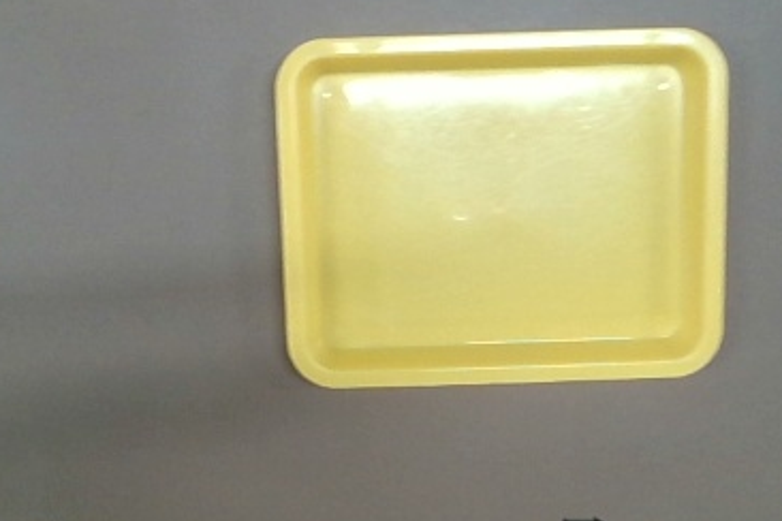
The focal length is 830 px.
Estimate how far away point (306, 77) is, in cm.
61.7
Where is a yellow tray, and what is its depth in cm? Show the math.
Pixel: (503, 364)
Opposite edges: (280, 215), (727, 201)
Span in the image = sqrt((727 - 280)**2 + (215 - 201)**2) = 447 px
Physical span ~ 33.5 cm
Distance from the camera = focal length * physical span / span in the image = 830 * 33.5 / 447 = 62.2 cm
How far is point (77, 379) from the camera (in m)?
0.66
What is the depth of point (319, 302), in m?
0.65
